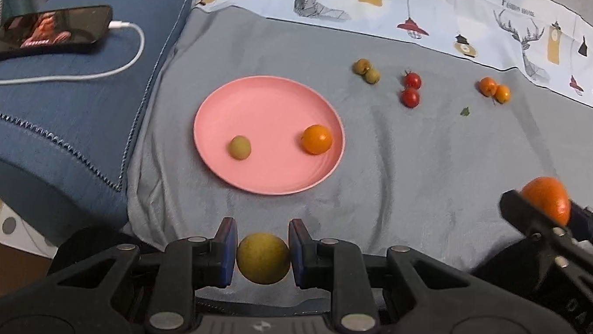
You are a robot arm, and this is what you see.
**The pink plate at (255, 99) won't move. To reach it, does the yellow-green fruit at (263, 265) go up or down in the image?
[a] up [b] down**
a

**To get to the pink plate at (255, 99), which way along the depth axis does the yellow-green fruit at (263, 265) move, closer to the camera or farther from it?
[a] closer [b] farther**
b

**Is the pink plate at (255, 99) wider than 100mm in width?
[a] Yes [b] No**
a

